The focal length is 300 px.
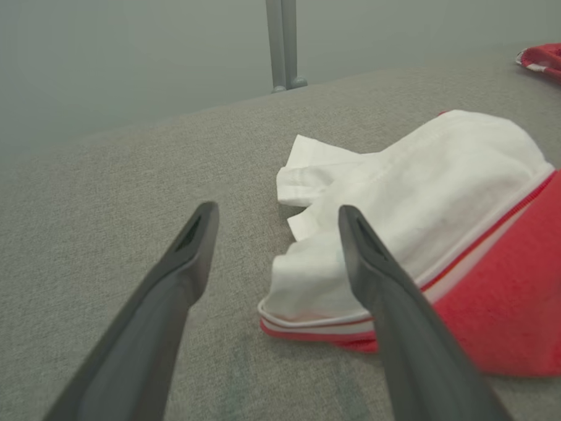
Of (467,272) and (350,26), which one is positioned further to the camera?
(350,26)

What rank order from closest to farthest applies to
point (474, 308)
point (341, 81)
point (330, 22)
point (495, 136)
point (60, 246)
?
point (474, 308)
point (495, 136)
point (60, 246)
point (341, 81)
point (330, 22)

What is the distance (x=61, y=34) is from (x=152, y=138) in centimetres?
35.3

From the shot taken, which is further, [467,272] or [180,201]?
[180,201]

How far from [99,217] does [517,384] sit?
0.261 m

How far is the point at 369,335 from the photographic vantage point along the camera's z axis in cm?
13.4

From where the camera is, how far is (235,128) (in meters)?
0.295

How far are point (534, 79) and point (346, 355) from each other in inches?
15.12

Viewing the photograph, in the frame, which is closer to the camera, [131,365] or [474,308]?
[131,365]

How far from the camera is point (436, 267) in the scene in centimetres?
12.6

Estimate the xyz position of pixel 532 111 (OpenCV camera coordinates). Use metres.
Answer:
(0.237, -0.093, 0.281)

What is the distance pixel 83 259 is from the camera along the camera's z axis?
188mm

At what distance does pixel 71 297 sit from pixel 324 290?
0.485 feet

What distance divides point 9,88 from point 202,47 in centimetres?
34.6

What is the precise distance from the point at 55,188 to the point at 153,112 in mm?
397

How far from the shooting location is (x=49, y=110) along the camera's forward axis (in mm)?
521

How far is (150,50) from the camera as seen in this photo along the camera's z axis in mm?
517

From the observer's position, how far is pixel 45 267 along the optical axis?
18.5cm

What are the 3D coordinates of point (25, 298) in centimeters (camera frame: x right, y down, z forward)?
(-15.3, 5.3, 17.0)

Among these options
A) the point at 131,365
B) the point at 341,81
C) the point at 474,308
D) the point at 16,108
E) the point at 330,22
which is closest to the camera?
the point at 131,365

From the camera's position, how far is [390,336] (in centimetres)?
7.0

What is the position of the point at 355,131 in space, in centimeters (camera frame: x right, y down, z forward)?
(6.7, -7.1, 27.0)

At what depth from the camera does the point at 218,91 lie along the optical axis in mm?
611
